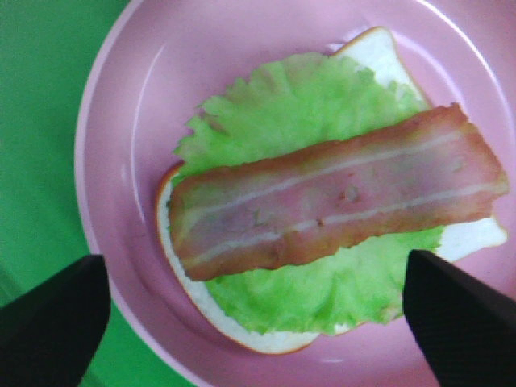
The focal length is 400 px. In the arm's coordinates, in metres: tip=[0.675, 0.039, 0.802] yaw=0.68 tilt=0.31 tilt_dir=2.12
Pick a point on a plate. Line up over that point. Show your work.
Plate: at (171, 54)
Spot straight below the gripper: (249, 248)
Error right in the image ≈ -0.035 m
Error up in the image ≈ 0.081 m
Image right, in the arm's axes = (cos(yaw), sin(yaw)) = (cos(0.68), sin(0.68)) = (0.778, 0.629)
Image up, in the arm's axes = (-sin(yaw), cos(yaw)) = (-0.629, 0.778)
Move = error right × image right + error up × image up = -0.035 × (0.778, 0.629) + 0.081 × (-0.629, 0.778) = (-0.078, 0.041) m
Goal = tip + move = (0.675, 0.039) + (-0.078, 0.041) = (0.597, 0.080) m
Distance to move = √((-0.078)² + 0.041²) = 0.088 m
Lined up to begin with (within 0.02 m)? 0.088 ≥ 0.02, so no
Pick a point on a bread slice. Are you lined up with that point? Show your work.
Bread slice: at (373, 50)
Spot straight below the gripper: (249, 248)
Error right in the image ≈ 0.052 m
Error up in the image ≈ 0.083 m
Image right, in the arm's axes = (cos(yaw), sin(yaw)) = (cos(0.68), sin(0.68)) = (0.778, 0.629)
Image up, in the arm's axes = (-sin(yaw), cos(yaw)) = (-0.629, 0.778)
Move = error right × image right + error up × image up = 0.052 × (0.778, 0.629) + 0.083 × (-0.629, 0.778) = (-0.012, 0.097) m
Goal = tip + move = (0.675, 0.039) + (-0.012, 0.097) = (0.663, 0.136) m
Distance to move = √((-0.012)² + 0.097²) = 0.098 m
Lined up (within 0.02 m)? 0.098 ≥ 0.02, so no
